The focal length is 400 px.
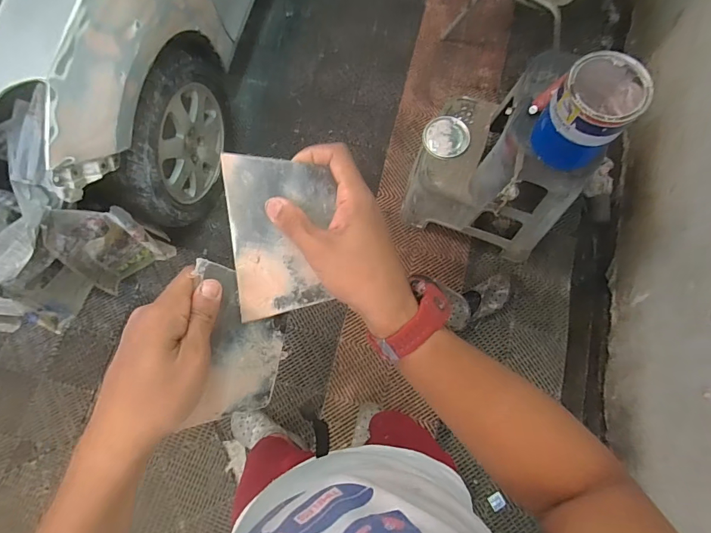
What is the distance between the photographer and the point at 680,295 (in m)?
1.173

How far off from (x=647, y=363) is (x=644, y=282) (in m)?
0.267

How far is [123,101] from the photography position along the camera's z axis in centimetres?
101.1

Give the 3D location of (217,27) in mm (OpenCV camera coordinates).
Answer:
(-466, -805, 1358)

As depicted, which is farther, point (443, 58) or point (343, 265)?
point (443, 58)

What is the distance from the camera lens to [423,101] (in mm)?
1741

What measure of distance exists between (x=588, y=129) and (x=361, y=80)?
45.77 inches

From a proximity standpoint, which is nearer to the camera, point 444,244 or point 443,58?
point 444,244

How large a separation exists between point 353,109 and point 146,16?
85.2cm

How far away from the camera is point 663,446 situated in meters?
1.009

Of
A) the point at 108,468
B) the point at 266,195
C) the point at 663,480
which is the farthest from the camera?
the point at 663,480

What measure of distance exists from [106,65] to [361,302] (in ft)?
3.327

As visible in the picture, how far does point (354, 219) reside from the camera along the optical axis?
1.041ft

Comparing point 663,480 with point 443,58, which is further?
point 443,58

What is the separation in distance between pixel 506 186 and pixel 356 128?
759 millimetres

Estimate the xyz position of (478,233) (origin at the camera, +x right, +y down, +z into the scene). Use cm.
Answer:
(44.0, -11.9, 143.9)

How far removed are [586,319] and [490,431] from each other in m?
1.598

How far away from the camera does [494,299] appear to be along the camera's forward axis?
1423 mm

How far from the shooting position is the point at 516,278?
1.498 meters

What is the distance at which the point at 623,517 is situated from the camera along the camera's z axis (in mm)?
284

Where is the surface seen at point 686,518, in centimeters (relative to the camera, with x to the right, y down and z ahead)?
(79.5, 60.6, 96.1)

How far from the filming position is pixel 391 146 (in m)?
1.659

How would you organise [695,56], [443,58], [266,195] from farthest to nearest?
1. [443,58]
2. [695,56]
3. [266,195]
